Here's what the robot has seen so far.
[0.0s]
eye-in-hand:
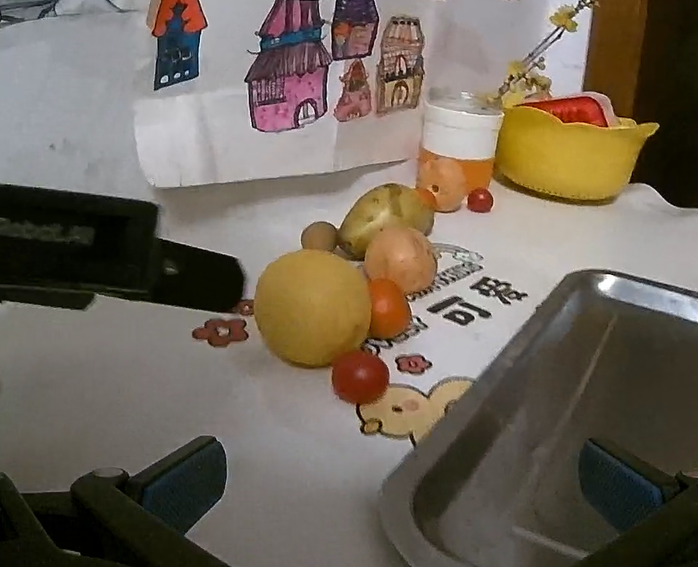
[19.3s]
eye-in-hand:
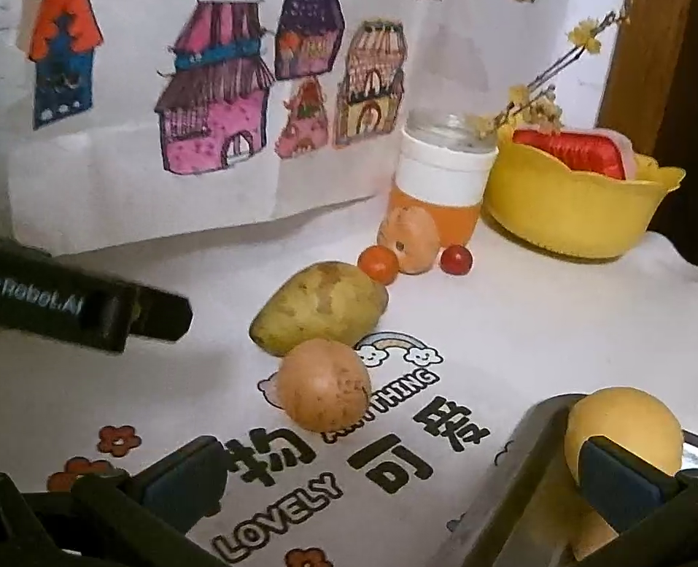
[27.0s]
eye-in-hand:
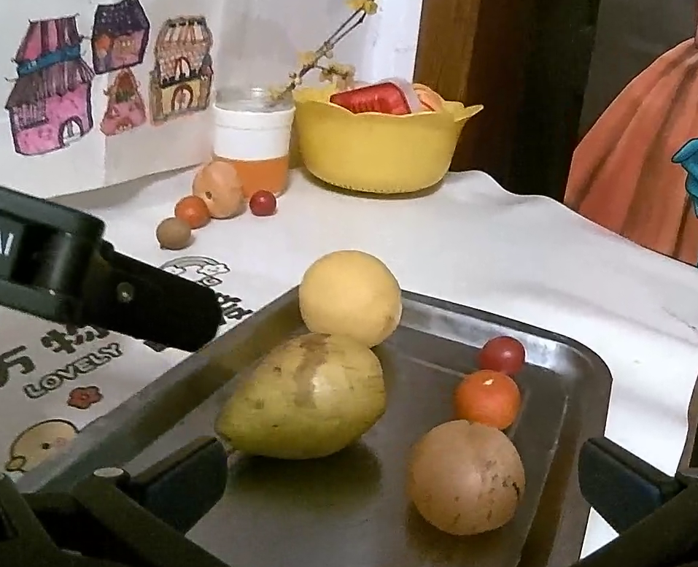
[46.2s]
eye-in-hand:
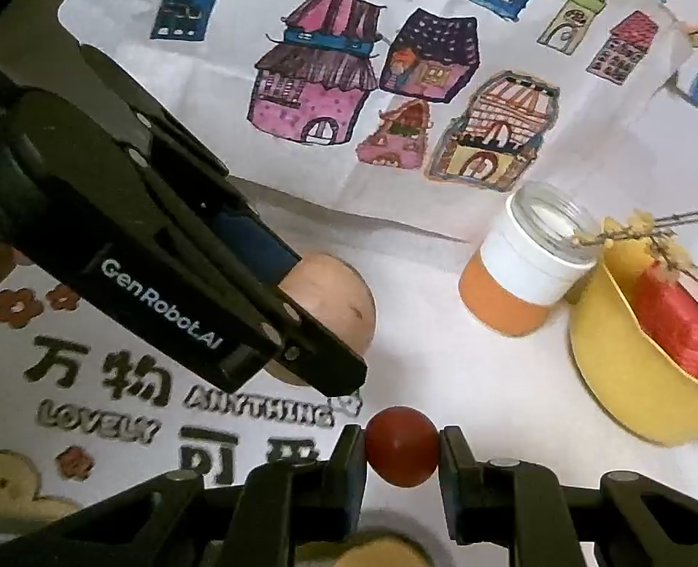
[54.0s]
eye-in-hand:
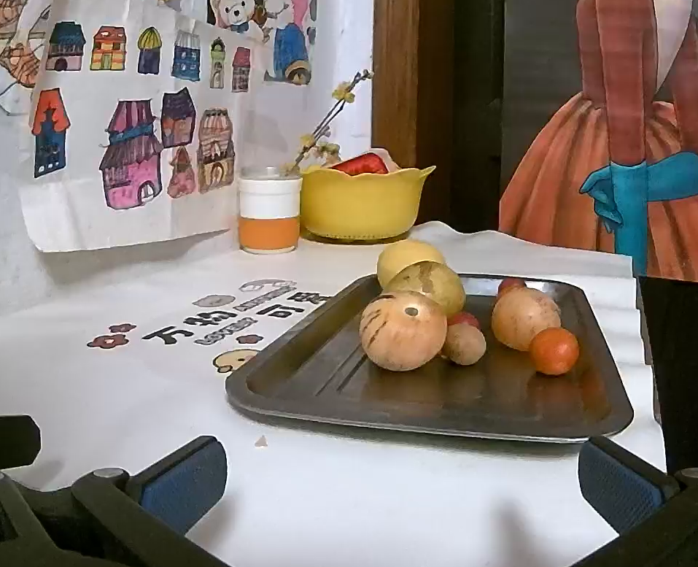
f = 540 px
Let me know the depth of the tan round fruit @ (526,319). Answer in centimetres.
The picture puts the tan round fruit @ (526,319) at a depth of 34.2 cm.
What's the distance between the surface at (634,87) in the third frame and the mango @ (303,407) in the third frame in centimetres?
As the crow flies, the surface at (634,87) in the third frame to the mango @ (303,407) in the third frame is 75.5 cm.
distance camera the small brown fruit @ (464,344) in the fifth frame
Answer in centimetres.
The camera is separated from the small brown fruit @ (464,344) in the fifth frame by 32.6 cm.
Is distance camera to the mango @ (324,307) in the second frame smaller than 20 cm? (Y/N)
N.
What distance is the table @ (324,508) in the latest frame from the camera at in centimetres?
The table @ (324,508) in the latest frame has a depth from the camera of 19.6 cm.
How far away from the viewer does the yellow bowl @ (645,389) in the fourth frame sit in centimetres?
The estimated depth of the yellow bowl @ (645,389) in the fourth frame from the camera is 35.6 cm.
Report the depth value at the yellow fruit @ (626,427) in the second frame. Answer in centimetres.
The yellow fruit @ (626,427) in the second frame sits 21.7 cm from the camera.
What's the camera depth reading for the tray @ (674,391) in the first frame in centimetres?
From the lens, the tray @ (674,391) in the first frame is about 26.1 cm away.
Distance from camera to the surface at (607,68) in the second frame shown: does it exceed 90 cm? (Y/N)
N.
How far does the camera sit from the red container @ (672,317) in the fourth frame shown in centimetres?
The distance from the camera to the red container @ (672,317) in the fourth frame shown is 36.6 cm.
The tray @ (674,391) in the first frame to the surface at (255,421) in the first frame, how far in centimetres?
The estimated distance from the surface at (255,421) in the first frame to the tray @ (674,391) in the first frame is 22.3 cm.
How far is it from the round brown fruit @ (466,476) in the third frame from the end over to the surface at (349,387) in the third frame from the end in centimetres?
In the real scene, the round brown fruit @ (466,476) in the third frame from the end and the surface at (349,387) in the third frame from the end are separated by 5.9 cm, point to point.
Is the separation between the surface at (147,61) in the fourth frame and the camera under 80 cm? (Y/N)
Y.
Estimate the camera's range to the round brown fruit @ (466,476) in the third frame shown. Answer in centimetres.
The round brown fruit @ (466,476) in the third frame shown is at a depth of 18.9 cm.
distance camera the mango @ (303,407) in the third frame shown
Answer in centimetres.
The mango @ (303,407) in the third frame shown lies at roughly 21.4 cm from the camera.
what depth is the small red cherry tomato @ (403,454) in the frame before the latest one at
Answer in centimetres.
Along the camera's viewing axis, the small red cherry tomato @ (403,454) in the frame before the latest one is 13.8 cm out.
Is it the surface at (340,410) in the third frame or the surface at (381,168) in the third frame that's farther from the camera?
When the surface at (340,410) in the third frame and the surface at (381,168) in the third frame are compared by camera distance, the farther is the surface at (381,168) in the third frame.
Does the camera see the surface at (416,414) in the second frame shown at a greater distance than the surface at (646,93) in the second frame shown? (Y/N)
N.
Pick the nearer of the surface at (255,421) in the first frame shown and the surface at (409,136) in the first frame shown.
Of the surface at (409,136) in the first frame shown and the surface at (255,421) in the first frame shown, the one nearer the lens is the surface at (255,421) in the first frame shown.
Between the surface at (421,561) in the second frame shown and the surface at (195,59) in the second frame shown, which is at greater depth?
Comparing the surface at (421,561) in the second frame shown with the surface at (195,59) in the second frame shown, the object at greater depth is the surface at (195,59) in the second frame shown.
